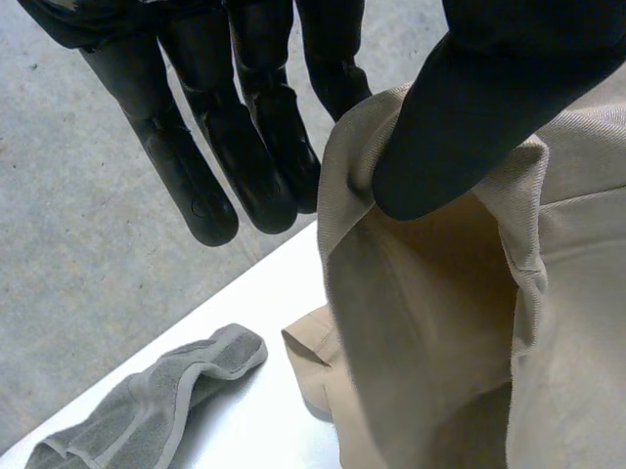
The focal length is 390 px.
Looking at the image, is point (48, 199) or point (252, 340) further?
point (48, 199)

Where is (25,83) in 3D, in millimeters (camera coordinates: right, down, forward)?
(-451, -242, 596)

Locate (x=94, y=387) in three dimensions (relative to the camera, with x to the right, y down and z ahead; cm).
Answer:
(-39.2, 26.8, 67.9)

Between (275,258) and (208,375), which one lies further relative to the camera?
(275,258)

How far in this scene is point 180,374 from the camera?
397 millimetres

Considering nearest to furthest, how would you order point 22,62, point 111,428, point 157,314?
point 111,428 < point 22,62 < point 157,314

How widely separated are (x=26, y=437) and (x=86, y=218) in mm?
378

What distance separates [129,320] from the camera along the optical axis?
71.0cm

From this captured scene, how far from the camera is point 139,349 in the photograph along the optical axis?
72.2cm

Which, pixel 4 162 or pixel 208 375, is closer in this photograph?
pixel 208 375

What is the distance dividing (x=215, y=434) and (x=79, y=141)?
1.719 feet

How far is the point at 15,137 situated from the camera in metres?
0.597

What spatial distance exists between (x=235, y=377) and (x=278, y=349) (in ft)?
0.262

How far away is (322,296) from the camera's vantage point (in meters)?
0.562

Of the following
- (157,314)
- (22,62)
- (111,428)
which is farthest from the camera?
(157,314)

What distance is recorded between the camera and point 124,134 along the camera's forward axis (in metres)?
0.673

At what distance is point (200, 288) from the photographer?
77.0cm

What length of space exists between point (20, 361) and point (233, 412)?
44.1 cm

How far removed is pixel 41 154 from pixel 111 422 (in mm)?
445

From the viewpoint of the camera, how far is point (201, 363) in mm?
410

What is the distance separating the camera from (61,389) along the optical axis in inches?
26.19

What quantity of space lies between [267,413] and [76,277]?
0.453 metres

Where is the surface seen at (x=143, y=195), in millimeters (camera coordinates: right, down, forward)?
(-312, -77, 699)
